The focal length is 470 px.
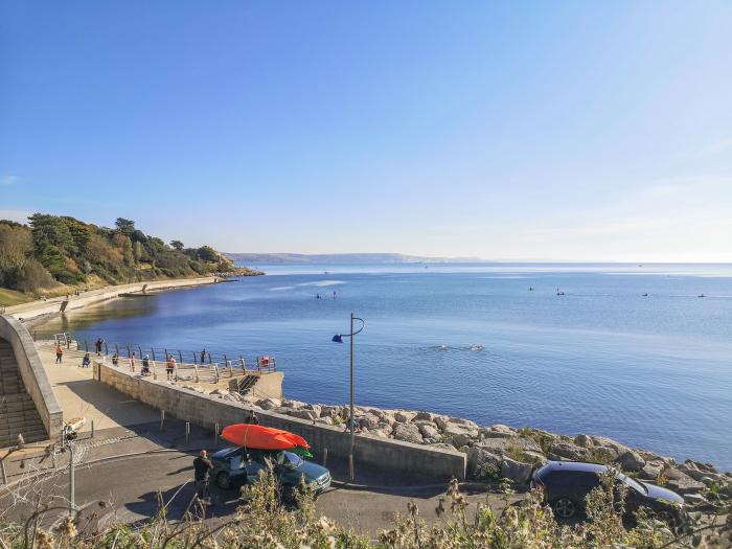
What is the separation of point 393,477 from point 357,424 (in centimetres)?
650

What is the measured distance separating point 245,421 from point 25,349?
1140cm

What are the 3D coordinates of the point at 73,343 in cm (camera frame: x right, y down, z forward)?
(-2539, 600, 4097)

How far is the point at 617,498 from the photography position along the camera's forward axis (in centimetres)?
1034

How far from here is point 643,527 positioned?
197 inches

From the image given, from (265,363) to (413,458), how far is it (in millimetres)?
22980

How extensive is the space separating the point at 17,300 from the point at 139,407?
65672 millimetres

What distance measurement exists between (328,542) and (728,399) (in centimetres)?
3953

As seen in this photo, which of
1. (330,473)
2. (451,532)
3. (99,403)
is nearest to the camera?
(451,532)

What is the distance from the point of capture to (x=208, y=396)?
57.4 feet

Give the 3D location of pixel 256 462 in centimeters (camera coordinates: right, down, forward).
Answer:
(-276, 476, 1192)

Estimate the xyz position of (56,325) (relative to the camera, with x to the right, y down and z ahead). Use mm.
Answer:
(-40765, 6760, 62219)

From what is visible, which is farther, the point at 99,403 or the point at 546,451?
the point at 99,403

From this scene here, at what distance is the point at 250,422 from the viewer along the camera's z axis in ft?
48.4

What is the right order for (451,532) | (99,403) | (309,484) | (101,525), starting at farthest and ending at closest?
(99,403)
(309,484)
(101,525)
(451,532)

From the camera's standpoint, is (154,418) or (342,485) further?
(154,418)

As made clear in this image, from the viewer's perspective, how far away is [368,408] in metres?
25.4

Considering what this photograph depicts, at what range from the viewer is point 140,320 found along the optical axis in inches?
2896

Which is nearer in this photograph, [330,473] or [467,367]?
[330,473]

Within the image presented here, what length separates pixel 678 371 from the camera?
4069cm

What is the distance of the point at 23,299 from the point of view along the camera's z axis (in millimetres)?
71938

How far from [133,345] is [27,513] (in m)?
45.9

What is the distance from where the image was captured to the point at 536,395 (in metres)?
33.4
